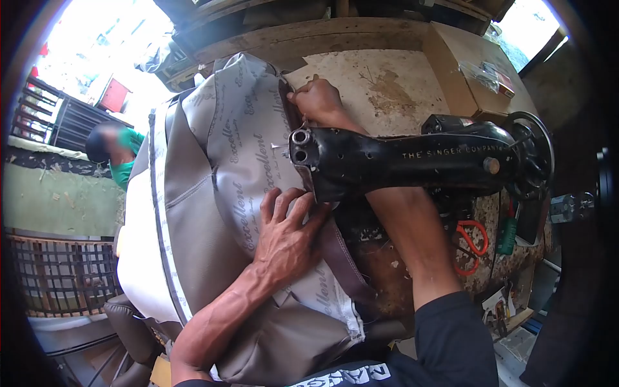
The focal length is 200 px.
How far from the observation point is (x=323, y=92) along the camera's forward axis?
0.282 meters

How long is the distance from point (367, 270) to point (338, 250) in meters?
0.083

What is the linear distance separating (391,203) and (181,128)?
0.365 meters

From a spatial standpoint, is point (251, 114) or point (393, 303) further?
point (251, 114)

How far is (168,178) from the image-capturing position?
0.318 m

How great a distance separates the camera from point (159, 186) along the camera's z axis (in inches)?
13.82

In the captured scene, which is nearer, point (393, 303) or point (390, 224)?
point (390, 224)

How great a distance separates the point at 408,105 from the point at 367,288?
348 mm

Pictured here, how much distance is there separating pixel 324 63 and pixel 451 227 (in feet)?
1.422

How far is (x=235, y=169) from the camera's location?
323mm

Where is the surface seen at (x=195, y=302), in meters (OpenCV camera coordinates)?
(-0.199, 0.185, 0.276)

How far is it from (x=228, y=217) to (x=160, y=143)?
0.282 meters

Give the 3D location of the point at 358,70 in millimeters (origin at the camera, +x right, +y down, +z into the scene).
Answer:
(113, -278, 356)

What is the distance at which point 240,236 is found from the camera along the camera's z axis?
299 millimetres

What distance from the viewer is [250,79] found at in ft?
1.000

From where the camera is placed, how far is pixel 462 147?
14.1 centimetres

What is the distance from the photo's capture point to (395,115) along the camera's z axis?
0.332 metres

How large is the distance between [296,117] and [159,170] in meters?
0.329

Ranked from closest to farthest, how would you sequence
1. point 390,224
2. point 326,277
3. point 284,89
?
point 390,224 < point 326,277 < point 284,89

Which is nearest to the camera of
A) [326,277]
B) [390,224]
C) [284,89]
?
[390,224]

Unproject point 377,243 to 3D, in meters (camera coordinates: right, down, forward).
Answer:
(0.118, 0.077, 0.313)

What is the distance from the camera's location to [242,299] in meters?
0.250
